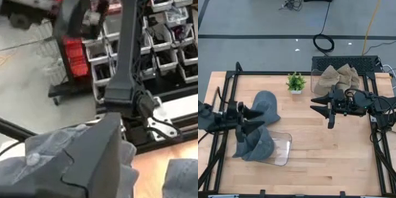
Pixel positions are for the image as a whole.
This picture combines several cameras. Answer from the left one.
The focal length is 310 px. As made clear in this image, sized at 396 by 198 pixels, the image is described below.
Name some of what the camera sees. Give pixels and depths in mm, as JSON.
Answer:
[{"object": "grey hats", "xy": [46, 147], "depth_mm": 474}]

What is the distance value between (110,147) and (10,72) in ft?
13.835

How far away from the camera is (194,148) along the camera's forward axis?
66.3cm

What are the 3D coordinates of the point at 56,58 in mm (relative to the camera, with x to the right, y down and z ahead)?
(-409, -404, 3104)

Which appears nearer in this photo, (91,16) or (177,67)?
(91,16)

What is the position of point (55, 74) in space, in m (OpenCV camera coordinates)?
(-0.435, -0.263, 3.246)

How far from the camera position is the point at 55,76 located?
3247 mm

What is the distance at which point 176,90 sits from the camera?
2499 millimetres

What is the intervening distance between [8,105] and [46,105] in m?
0.470

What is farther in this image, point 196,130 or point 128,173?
point 196,130

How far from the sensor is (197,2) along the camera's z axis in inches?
90.47

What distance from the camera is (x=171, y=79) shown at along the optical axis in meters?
2.549

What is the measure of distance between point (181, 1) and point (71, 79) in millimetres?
1295

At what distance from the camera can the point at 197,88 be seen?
250.1cm

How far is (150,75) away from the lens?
248.6 centimetres

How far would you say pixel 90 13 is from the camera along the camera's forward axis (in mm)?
361

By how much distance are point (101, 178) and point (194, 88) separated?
8.389 ft
